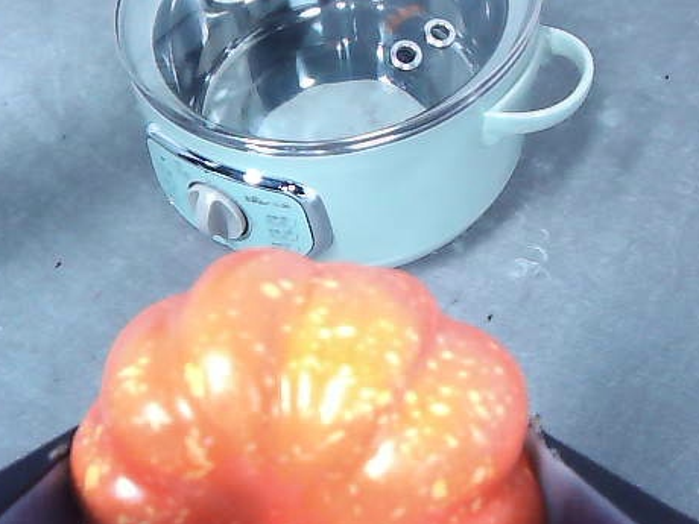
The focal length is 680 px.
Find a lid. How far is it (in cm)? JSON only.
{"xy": [342, 52], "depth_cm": 50.3}
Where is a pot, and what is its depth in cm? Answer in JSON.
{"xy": [332, 101], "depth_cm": 50.7}
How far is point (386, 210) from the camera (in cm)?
37.8
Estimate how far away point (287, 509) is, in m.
0.090
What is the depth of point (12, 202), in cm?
52.1
